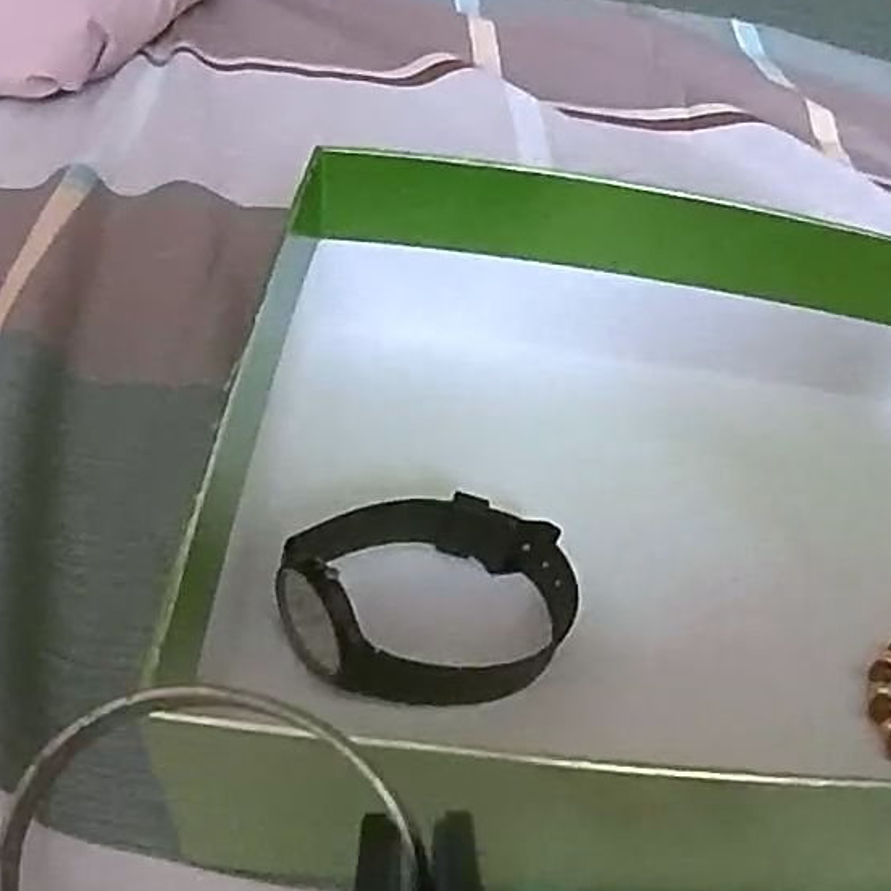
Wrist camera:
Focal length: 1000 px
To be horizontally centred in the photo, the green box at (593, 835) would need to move left.
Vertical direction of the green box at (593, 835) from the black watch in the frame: down
